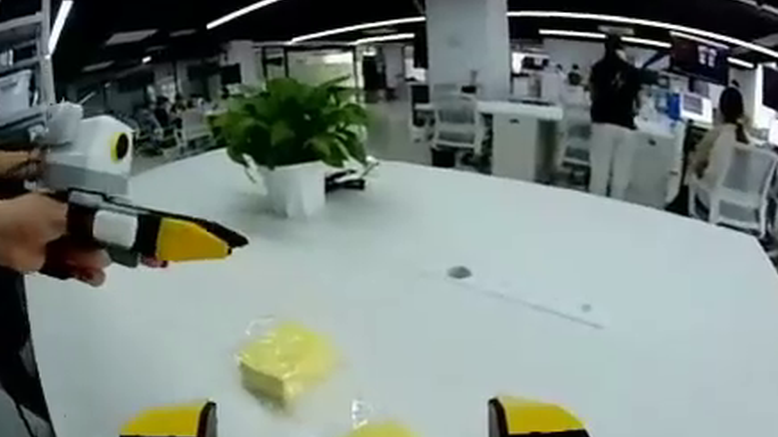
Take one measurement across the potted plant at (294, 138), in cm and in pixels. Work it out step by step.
Real size ≈ 26.4 cm
Endpoints: (258, 169), (347, 95)
Apparent size = sqrt((347 - 258)^2 + (169 - 95)^2) = 116 px
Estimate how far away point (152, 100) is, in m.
5.231
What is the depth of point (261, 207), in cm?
98.6
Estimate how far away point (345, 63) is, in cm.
560.6
